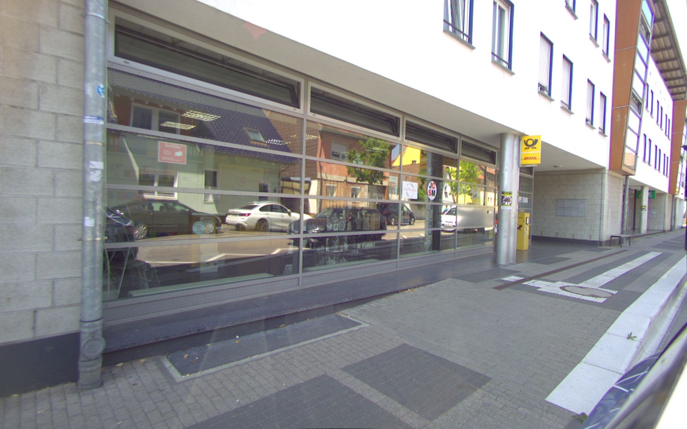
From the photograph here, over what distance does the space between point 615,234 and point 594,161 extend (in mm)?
3417

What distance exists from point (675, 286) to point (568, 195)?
9.39 m

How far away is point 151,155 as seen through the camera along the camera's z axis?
25.9ft

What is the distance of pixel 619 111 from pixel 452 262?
11.1 meters

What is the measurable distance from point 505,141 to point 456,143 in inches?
44.1

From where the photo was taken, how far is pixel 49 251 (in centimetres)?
262

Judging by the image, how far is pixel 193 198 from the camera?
888cm

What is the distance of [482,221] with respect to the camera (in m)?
9.91

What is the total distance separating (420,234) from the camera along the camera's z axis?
8.73m

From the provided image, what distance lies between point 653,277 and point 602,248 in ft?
19.8

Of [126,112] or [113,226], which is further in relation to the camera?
[113,226]

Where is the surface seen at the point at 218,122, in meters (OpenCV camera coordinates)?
(-2.50, -1.75, 7.33)

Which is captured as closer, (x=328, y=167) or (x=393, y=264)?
(x=328, y=167)

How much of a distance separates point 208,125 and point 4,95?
5.35 metres

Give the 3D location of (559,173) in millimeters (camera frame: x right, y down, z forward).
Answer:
(9423, -1515, 15173)

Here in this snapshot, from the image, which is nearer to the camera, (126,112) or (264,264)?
(126,112)

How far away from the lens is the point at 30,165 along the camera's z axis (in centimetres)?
254

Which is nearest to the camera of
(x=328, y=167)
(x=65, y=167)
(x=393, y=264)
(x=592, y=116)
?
(x=65, y=167)

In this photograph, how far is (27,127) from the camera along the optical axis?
2515 millimetres

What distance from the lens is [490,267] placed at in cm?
771

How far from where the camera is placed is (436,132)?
824 centimetres

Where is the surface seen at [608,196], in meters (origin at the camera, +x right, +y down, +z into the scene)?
(10.61, -0.55, 13.97)

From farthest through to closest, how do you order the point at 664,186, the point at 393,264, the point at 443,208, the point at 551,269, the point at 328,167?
the point at 664,186 → the point at 443,208 → the point at 551,269 → the point at 393,264 → the point at 328,167
